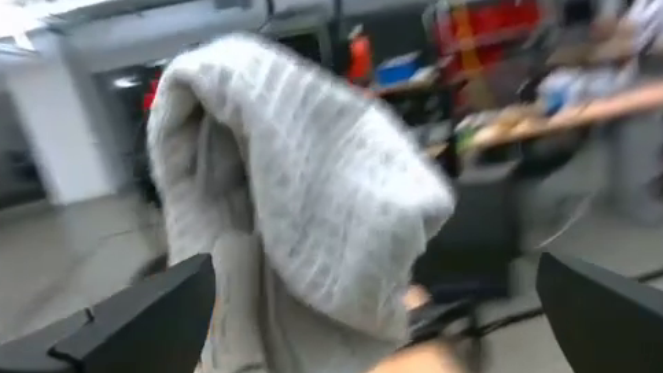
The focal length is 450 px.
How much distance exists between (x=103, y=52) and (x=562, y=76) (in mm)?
4588

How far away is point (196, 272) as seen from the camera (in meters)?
0.093

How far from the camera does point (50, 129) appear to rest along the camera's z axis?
4974 mm

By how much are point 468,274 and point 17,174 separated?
198.32 inches

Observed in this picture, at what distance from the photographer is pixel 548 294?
0.331ft

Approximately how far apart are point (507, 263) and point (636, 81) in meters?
1.711

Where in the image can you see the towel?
[290,206]

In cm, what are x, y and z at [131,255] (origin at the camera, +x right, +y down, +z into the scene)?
(-164.7, 57.1, 362.7)

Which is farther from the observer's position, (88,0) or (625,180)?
(88,0)

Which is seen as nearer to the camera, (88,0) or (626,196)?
(626,196)

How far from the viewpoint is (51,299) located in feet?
10.273

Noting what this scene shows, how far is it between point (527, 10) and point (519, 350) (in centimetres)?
340.9

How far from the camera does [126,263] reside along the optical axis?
11.572ft

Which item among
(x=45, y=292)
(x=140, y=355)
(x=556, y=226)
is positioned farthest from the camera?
(x=45, y=292)

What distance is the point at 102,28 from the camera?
486.9 centimetres

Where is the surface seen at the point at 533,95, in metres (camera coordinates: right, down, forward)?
(1.286, -0.581, 2.825)

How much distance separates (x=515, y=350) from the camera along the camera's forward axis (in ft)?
6.289

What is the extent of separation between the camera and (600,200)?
10.044 ft
